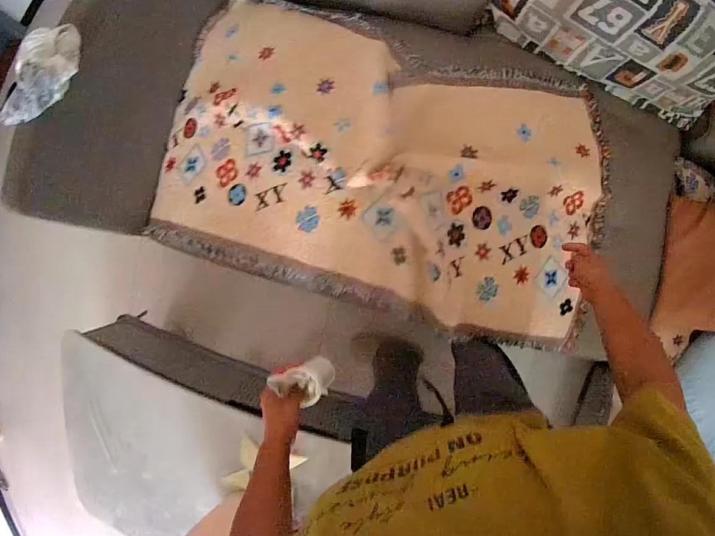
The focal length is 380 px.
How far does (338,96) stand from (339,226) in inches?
12.04

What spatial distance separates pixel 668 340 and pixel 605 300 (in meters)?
0.755

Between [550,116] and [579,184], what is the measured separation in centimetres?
18.8

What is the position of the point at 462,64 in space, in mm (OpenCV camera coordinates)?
(250, -507, 808)

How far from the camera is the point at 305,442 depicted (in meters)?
0.832

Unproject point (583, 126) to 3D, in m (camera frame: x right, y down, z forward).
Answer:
(0.581, -0.366, 0.793)

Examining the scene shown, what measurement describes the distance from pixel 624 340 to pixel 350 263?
1.955 feet

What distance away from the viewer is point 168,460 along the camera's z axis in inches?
32.23

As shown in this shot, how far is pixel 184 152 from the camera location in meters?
0.877

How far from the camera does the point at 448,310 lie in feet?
2.790

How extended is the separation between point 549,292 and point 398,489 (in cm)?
72.0

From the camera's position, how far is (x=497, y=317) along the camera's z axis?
0.855 m

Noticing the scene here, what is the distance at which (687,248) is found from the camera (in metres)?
0.803

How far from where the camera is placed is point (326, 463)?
2.611ft

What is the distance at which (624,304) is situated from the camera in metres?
0.422

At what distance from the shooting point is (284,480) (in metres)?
0.492

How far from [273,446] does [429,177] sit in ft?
1.925

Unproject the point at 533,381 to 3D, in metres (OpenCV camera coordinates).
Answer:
(0.658, 0.449, 1.280)
